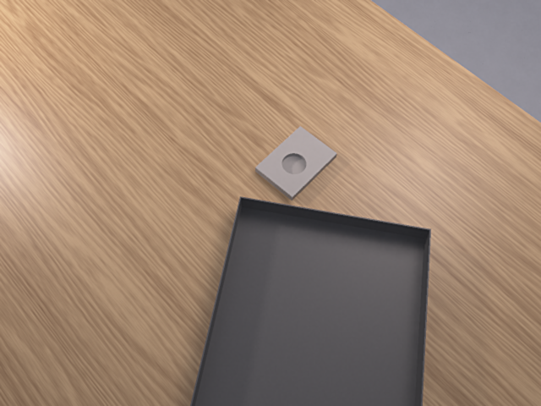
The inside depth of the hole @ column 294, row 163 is 0.7 cm.
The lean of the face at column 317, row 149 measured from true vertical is 90°.
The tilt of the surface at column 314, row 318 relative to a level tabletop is 0°.
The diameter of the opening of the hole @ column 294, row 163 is 3.3 cm.
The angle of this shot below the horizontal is 63°.
